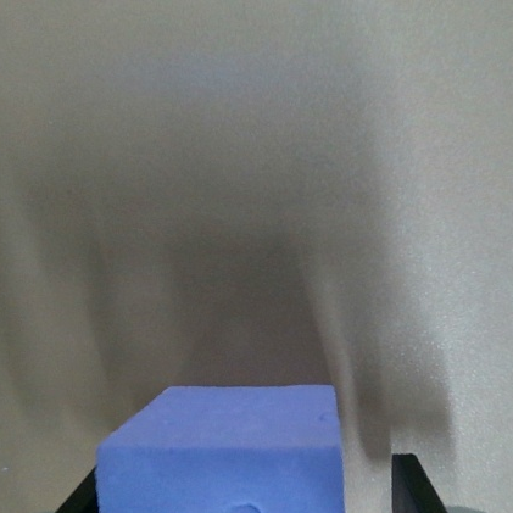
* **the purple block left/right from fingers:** 0.6 centimetres to the left
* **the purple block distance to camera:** 10.8 centimetres
